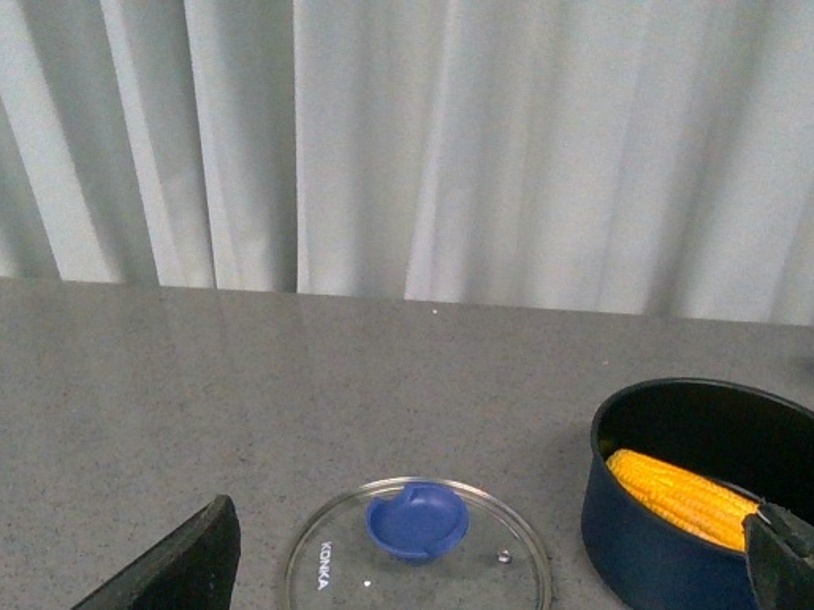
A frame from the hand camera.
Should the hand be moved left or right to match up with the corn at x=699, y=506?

Right, I think.

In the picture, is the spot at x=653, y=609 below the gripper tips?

Yes.

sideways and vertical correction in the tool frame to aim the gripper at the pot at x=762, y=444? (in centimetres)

The sideways and vertical offset from the gripper's axis to the pot at x=762, y=444 is 22.5 centimetres right and 18.3 centimetres down.

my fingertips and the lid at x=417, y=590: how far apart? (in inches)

Distance is 11.9 inches.

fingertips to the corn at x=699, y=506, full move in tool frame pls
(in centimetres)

Move the gripper 15.1 centimetres right, 17.4 centimetres down and 20.8 centimetres forward.

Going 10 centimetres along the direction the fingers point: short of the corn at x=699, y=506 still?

yes

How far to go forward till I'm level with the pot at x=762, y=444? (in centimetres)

Approximately 28.2 centimetres.

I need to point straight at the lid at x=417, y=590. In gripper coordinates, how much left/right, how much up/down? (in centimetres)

The sideways and vertical offset from the gripper's axis to the lid at x=417, y=590 is 1.5 centimetres left and 22.9 centimetres down.

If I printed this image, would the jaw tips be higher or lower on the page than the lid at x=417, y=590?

The jaw tips are higher in the image.

